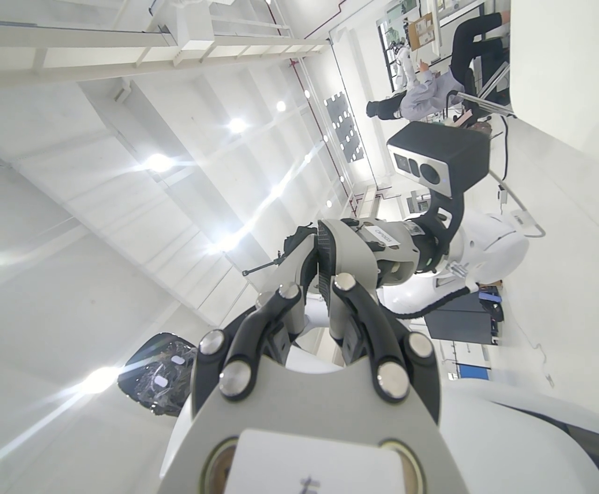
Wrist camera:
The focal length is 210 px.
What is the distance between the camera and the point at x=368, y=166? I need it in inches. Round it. 296in
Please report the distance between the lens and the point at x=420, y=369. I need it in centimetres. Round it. 6cm
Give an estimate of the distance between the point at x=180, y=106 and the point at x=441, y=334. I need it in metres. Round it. 7.73m
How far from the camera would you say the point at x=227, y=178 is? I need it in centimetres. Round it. 529cm
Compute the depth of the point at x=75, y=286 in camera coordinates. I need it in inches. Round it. 154in
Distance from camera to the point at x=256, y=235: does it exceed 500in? no
